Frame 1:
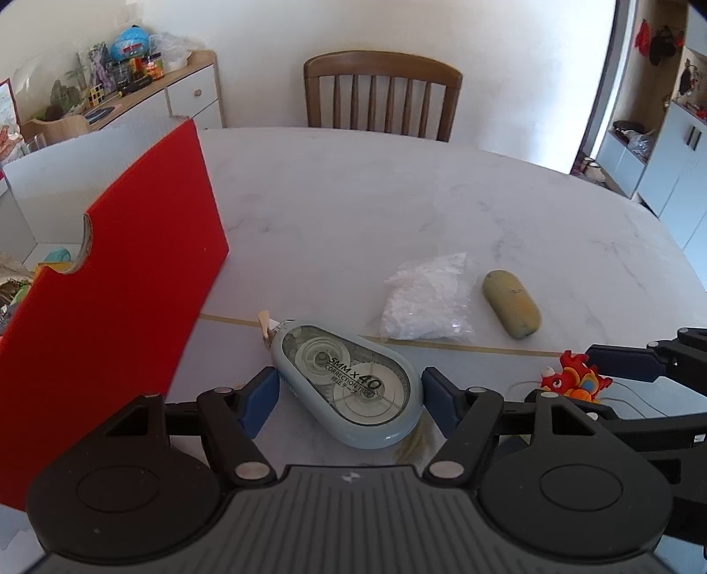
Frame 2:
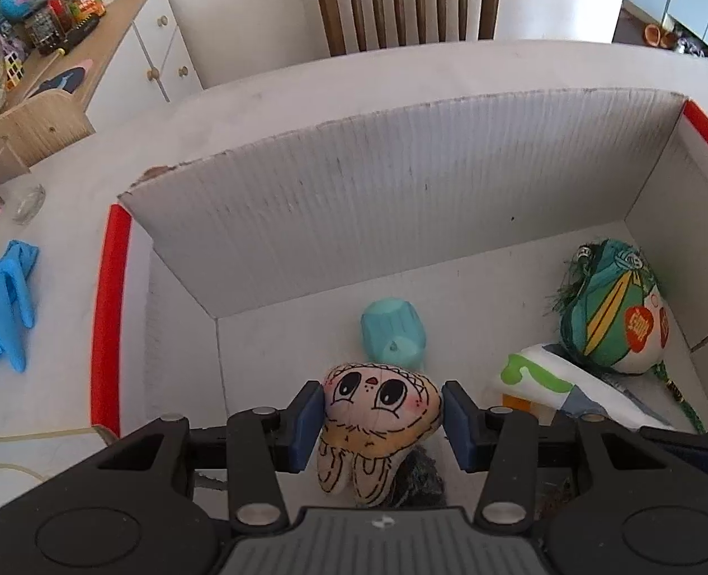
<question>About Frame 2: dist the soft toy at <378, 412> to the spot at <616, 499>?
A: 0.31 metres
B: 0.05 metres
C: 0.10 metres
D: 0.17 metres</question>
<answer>C: 0.10 metres</answer>
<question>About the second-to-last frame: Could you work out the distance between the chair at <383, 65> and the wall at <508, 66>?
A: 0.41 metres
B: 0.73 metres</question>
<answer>A: 0.41 metres</answer>
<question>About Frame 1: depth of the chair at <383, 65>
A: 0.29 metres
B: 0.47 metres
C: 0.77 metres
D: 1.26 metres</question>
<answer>C: 0.77 metres</answer>
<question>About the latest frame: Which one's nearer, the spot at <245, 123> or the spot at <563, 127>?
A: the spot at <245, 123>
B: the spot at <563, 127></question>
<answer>B: the spot at <563, 127></answer>
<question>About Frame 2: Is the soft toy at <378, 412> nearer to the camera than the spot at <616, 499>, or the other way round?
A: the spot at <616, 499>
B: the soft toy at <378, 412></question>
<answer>A: the spot at <616, 499></answer>
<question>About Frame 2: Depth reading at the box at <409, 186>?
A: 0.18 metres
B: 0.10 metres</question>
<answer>A: 0.18 metres</answer>
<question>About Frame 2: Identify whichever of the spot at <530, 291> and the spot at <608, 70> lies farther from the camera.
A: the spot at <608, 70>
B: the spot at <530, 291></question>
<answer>A: the spot at <608, 70></answer>
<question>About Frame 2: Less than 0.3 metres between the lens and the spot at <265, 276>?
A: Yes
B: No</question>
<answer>A: Yes</answer>
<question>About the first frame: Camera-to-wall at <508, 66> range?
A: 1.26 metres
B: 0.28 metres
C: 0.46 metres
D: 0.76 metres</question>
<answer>D: 0.76 metres</answer>
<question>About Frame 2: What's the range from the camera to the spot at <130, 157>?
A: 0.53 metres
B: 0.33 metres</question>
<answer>B: 0.33 metres</answer>
